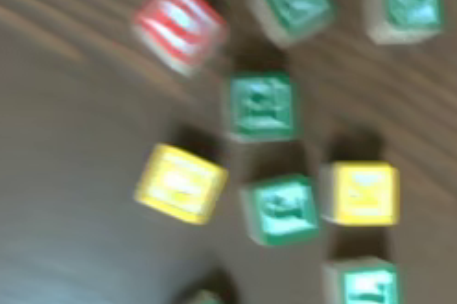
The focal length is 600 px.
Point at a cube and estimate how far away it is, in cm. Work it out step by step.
Pixel: (181, 28)
Endpoints: (156, 52), (206, 3)
Size in the image = √((206 − 156)² + (52 − 3)²) = 70 px
Real size ≈ 3.4 cm
Distance = focal length × real size ÷ size in the image = 600 × 3.4 ÷ 70 = 29.1 cm
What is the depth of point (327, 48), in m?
0.334
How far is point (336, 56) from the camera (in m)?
0.335
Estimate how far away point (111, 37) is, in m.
0.311
